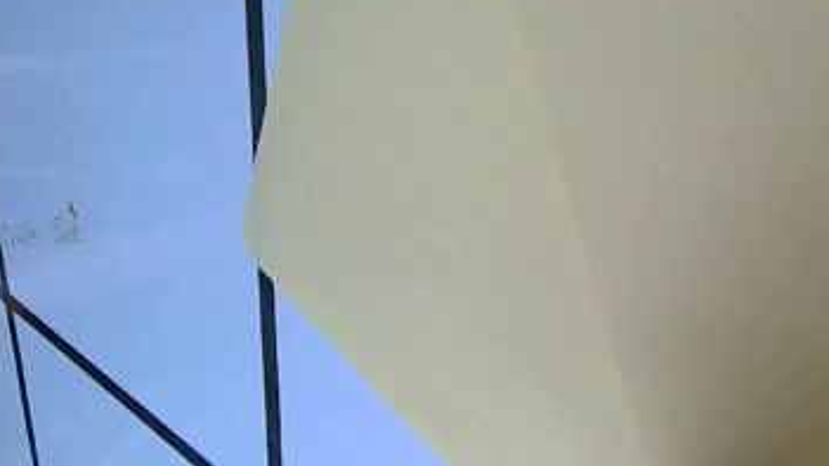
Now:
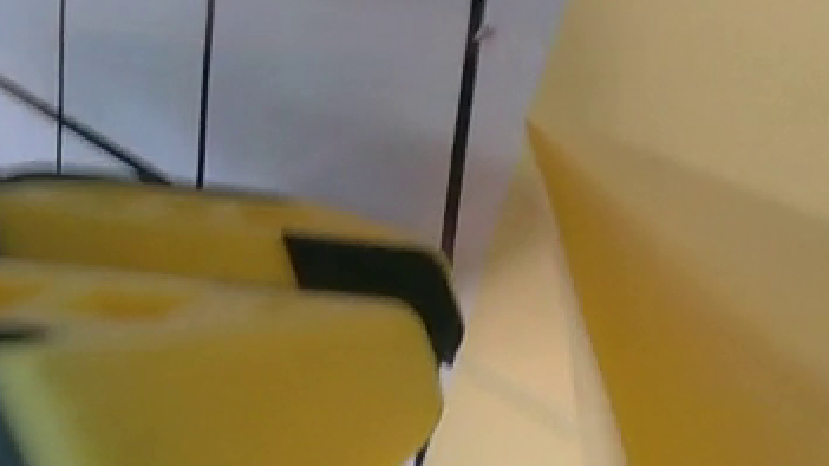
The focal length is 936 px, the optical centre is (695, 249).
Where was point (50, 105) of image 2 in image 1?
out of view
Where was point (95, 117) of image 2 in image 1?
out of view
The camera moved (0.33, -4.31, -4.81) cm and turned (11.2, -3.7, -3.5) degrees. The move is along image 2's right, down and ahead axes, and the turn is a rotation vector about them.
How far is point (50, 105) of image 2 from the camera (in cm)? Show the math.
In image 1: out of view, so can't triangulate
Depth ≈ 29.1 cm
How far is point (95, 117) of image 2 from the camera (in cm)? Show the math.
In image 1: out of view, so can't triangulate
Depth ≈ 26.8 cm
